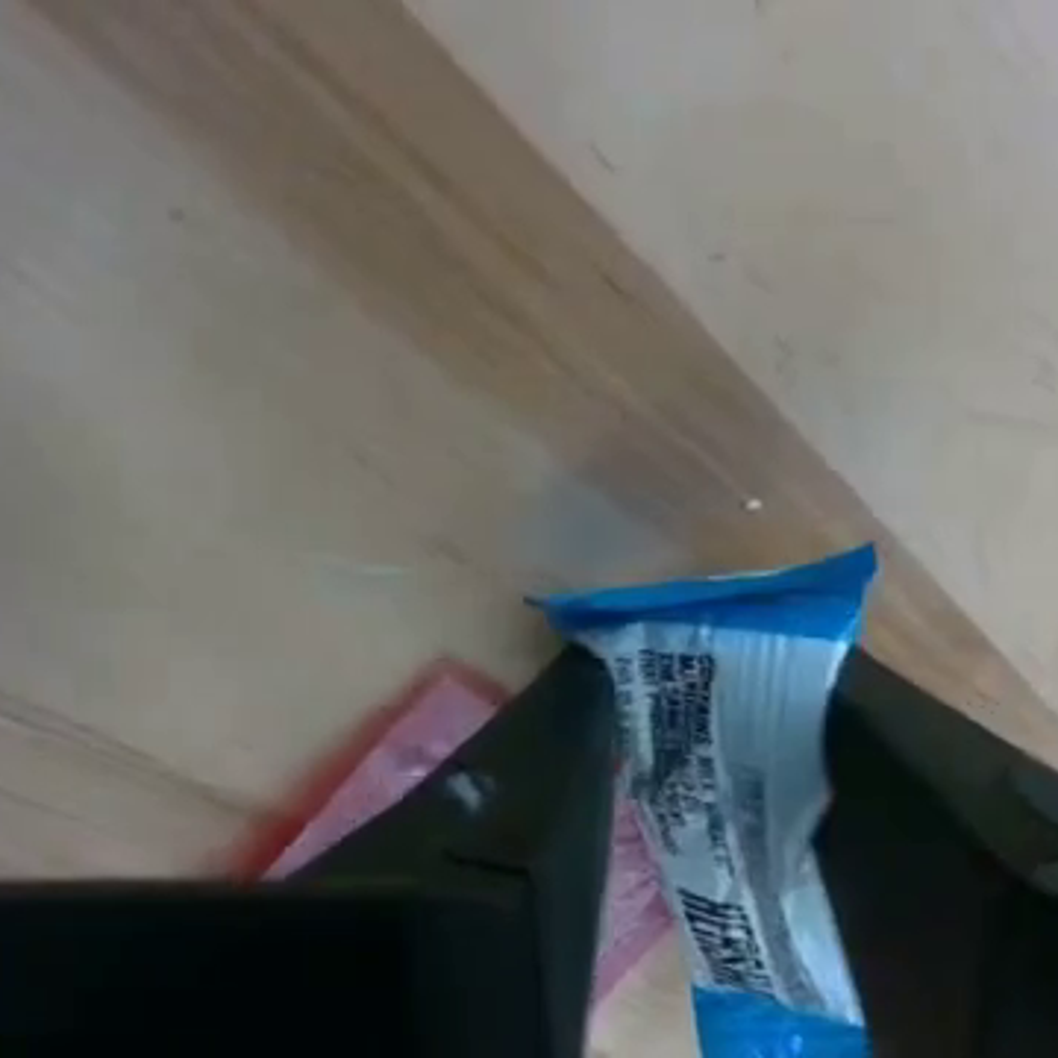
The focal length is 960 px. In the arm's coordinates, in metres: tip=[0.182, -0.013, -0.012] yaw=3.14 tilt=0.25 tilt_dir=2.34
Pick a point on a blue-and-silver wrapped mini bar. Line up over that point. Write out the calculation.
Blue-and-silver wrapped mini bar: pixel (733, 794)
Where the gripper would land: (724, 682)
Gap right in the picture: about -0.003 m
Gap up in the picture: about -0.001 m
Picture right, in the arm's axes = (cos(yaw), sin(yaw)) = (cos(3.14), sin(3.14)) = (-1.000, 0.002)
Picture up, in the arm's axes = (-sin(yaw), cos(yaw)) = (-0.002, -1.000)
Move = gap right * picture right + gap up * picture up = -0.003 * (-1.000, 0.002) + (-0.001) * (-0.002, -1.000) = (0.003, 0.001) m
Target = tip + move = (0.182, -0.013) + (0.003, 0.001) = (0.185, -0.012) m
Length of the move = sqrt(0.003^2 + 0.001^2) = 0.003 m
Lined up before moving (within 0.02 m)? 0.003 < 0.02, so yes
